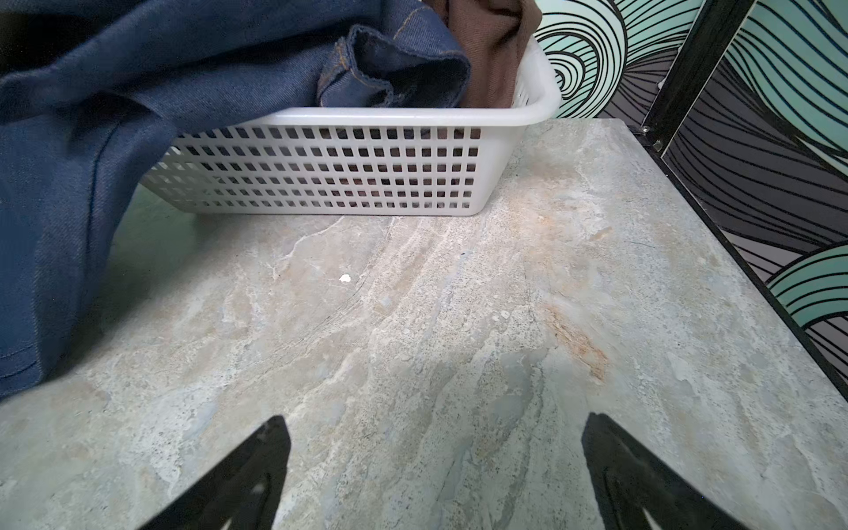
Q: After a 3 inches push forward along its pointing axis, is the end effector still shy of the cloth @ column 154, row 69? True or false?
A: True.
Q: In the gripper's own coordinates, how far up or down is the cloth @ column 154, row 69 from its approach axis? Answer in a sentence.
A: The gripper's vertical error to the cloth @ column 154, row 69, expressed in its own frame, is 102 millimetres up.
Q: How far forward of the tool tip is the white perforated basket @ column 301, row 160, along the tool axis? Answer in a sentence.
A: Along the tool axis, the white perforated basket @ column 301, row 160 sits beyond the tool tip by 152 millimetres.
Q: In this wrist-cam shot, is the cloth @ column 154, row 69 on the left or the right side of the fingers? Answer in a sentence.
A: To line up with the cloth @ column 154, row 69, the gripper must shift left.
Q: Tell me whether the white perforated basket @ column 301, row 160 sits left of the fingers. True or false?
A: True.
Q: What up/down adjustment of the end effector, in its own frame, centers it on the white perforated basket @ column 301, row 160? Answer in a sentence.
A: In the end effector's frame, the vertical correction needed to align with the white perforated basket @ column 301, row 160 is 55 millimetres up.
